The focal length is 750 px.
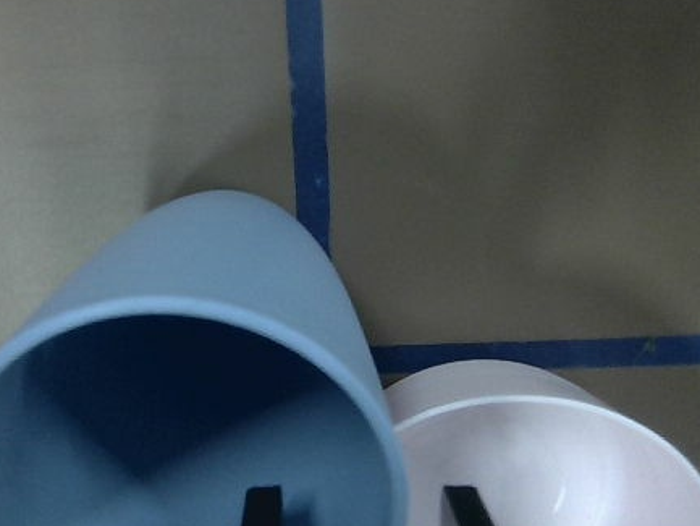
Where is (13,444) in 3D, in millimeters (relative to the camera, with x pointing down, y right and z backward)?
(36, -66, -144)

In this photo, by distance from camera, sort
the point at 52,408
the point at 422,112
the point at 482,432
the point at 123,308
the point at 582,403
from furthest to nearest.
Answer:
the point at 482,432, the point at 422,112, the point at 582,403, the point at 52,408, the point at 123,308

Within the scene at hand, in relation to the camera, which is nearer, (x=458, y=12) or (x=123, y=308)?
(x=123, y=308)

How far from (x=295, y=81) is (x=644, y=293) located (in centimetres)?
12.1

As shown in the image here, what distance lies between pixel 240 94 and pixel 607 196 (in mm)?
108

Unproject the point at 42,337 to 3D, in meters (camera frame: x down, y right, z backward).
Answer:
(0.011, -0.046, -0.111)

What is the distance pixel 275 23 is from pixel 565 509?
177 millimetres

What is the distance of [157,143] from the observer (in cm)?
21.0

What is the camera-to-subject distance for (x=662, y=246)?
225mm

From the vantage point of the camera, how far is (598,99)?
21.1 centimetres

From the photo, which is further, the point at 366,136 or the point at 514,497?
the point at 514,497

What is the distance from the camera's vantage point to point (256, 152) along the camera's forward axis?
8.35 inches

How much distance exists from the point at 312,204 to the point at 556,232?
0.07m

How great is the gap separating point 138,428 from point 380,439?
88mm

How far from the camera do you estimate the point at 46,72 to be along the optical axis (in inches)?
7.99

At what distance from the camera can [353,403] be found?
0.17 meters

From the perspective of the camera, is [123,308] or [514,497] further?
[514,497]

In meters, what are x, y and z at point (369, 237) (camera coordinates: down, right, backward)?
(-0.008, 0.006, -0.221)

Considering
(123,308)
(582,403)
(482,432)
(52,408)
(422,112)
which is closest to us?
(123,308)

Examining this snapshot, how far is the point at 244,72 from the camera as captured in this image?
205 millimetres

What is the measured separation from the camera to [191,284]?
11.6cm

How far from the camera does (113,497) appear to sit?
0.16 m

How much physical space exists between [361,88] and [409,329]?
74 mm
